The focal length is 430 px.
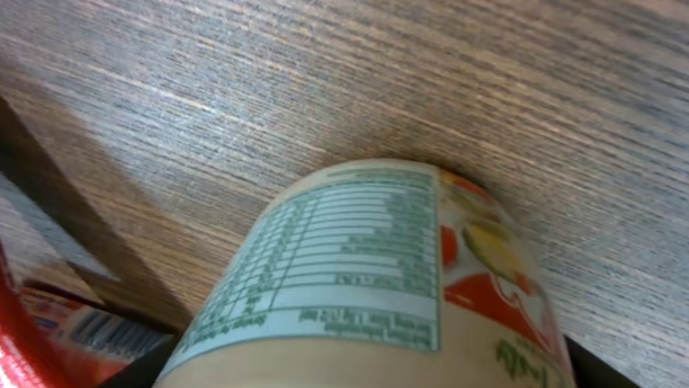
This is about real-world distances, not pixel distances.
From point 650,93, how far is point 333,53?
2.39 inches

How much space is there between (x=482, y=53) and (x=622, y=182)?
4.0 cm

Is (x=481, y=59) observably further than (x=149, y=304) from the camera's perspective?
No

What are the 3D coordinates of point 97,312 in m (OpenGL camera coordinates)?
(-0.079, -0.038, -0.140)

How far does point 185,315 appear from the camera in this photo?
0.137 metres

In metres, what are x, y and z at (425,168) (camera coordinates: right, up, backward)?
(0.017, 0.005, -0.088)

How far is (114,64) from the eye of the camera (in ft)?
0.321

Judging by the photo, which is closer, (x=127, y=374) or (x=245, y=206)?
(x=127, y=374)

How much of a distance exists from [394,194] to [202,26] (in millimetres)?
53

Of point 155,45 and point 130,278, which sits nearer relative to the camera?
point 155,45

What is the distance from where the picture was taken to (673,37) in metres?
0.070

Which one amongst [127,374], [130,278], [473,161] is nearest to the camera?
[127,374]

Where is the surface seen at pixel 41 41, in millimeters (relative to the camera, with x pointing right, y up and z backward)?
(-69, 35, -99)

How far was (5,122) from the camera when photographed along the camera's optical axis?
11.4cm

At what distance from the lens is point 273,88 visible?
0.092 meters

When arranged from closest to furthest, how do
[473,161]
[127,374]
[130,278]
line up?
[127,374]
[473,161]
[130,278]

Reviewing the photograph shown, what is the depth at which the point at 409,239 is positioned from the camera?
0.069 meters

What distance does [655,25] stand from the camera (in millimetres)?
70

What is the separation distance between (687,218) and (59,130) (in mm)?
149

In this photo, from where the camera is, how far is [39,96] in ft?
0.351

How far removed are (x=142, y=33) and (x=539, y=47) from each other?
8.1 centimetres

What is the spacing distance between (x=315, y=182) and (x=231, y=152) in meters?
0.026

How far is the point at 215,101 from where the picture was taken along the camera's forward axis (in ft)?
0.318
